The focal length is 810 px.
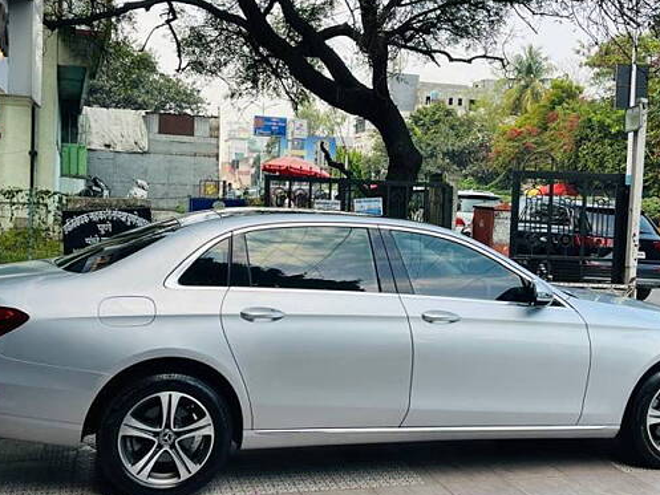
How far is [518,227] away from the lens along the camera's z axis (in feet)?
33.9

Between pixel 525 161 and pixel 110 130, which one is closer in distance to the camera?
pixel 110 130

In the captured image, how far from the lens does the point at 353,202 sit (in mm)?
10404

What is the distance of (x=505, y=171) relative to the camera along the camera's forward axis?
51615mm

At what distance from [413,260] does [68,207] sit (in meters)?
6.88

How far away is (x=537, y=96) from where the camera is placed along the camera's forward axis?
194 feet

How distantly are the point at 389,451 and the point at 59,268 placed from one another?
2419 millimetres

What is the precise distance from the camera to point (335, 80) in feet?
44.8

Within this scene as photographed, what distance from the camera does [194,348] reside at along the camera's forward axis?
14.1 ft

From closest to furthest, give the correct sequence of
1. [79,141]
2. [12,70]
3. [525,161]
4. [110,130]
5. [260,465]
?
1. [260,465]
2. [12,70]
3. [79,141]
4. [110,130]
5. [525,161]

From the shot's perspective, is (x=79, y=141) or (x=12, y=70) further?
(x=79, y=141)

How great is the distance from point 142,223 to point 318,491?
537cm

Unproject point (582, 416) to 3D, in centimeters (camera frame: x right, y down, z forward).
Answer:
(157, 105, 502)

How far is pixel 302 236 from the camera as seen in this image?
4.78 meters

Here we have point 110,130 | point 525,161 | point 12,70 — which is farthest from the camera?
point 525,161

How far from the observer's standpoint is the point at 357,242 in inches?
192

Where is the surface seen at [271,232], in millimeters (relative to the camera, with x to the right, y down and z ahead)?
(-340, -85, 4721)

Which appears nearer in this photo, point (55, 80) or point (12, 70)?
point (12, 70)

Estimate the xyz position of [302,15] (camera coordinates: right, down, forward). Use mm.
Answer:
(-532, -4435, 15389)

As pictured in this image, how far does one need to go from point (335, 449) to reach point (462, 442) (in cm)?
93

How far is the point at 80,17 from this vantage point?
45.4ft

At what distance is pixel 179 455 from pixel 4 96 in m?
7.38

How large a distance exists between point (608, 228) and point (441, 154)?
156 feet
